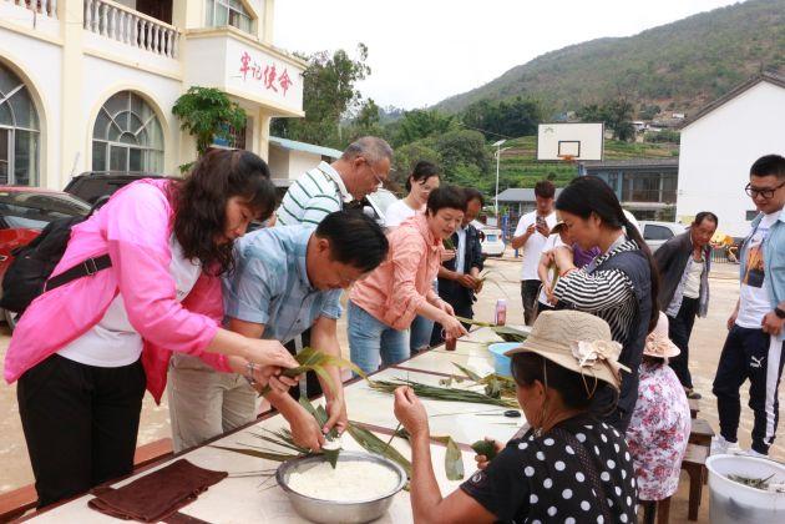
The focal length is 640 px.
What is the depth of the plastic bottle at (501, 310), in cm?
368.0
